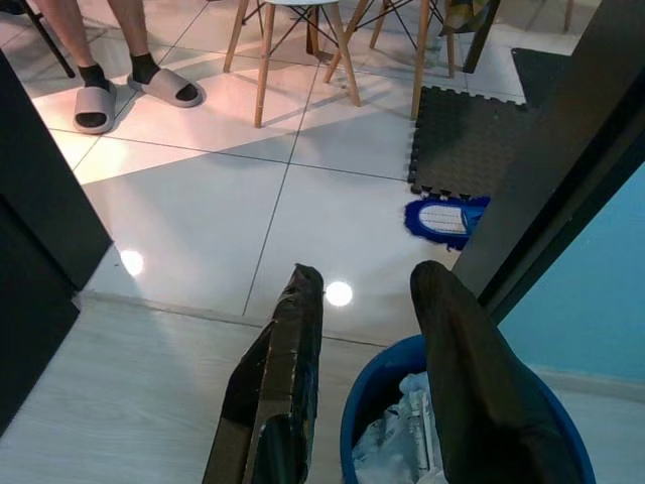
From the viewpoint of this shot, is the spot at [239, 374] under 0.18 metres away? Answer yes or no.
yes

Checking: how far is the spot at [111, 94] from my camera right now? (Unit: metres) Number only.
1.301

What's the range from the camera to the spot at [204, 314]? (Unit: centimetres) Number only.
89.2

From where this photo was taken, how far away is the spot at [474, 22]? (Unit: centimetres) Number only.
118.3

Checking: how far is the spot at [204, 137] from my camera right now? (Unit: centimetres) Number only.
125.0

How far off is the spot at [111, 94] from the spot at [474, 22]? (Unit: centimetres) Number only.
110.6

